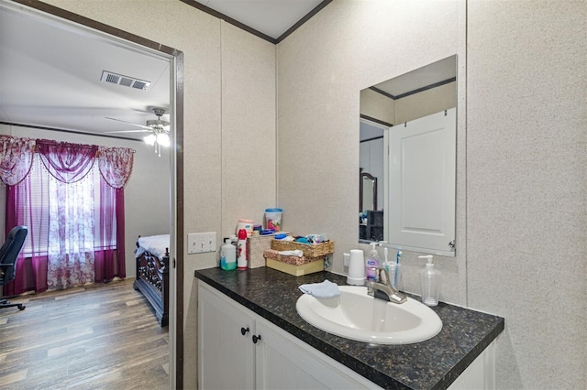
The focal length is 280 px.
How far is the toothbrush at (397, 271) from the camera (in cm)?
120.7
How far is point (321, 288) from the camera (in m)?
1.17
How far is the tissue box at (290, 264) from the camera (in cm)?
148.9
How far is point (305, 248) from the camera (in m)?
1.49
